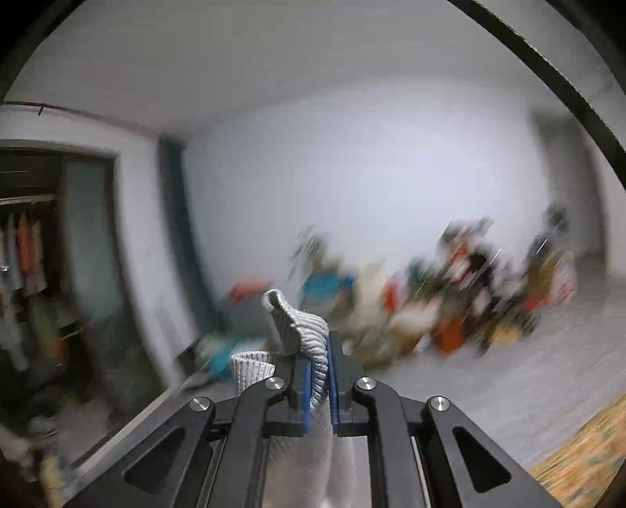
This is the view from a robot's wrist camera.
Input: I'd like the distance from the camera to the spot at <326, 90>. Answer in a sentence.
Output: I'd say 200 centimetres.
Input: How far is the spot at <397, 296> to the spot at <149, 136>? Tell me briefly.
Output: Best guess: 310 centimetres.
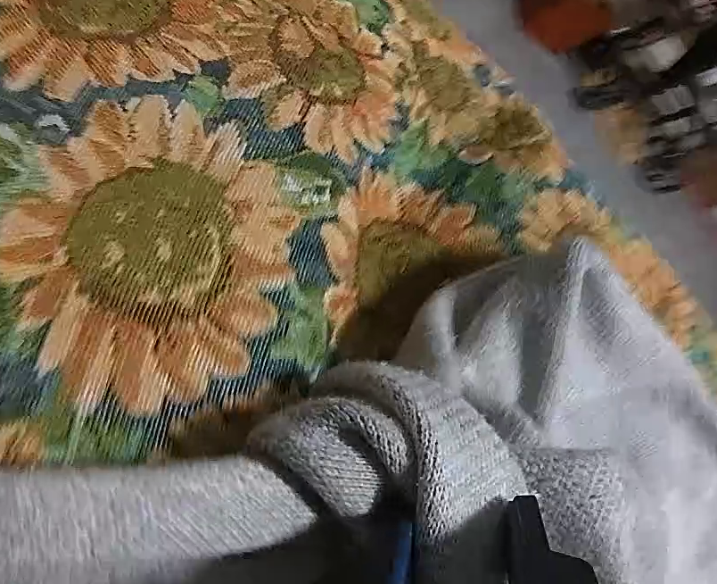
Input: I'd like the distance from the camera to the spot at <161, 176>. Answer in a sentence.
Output: I'd say 19 centimetres.
Input: How far is the spot at <445, 583> to the spot at <52, 254>? Tell me briefly.
Output: Best guess: 15 centimetres.
